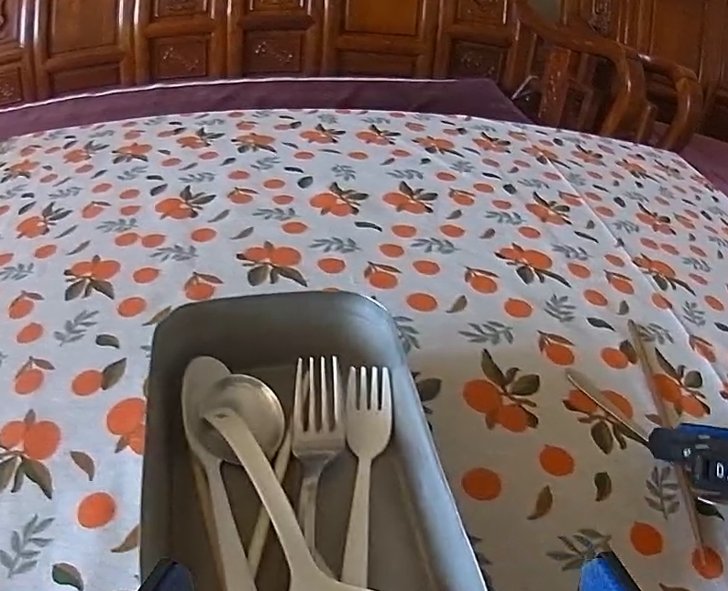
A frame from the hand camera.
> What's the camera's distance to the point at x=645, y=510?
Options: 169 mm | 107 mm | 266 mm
266 mm
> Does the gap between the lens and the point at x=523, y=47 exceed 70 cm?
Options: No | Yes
Yes
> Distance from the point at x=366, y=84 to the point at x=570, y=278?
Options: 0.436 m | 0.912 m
0.912 m
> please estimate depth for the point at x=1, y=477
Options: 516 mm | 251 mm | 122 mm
251 mm
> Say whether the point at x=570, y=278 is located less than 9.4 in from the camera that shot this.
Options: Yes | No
No
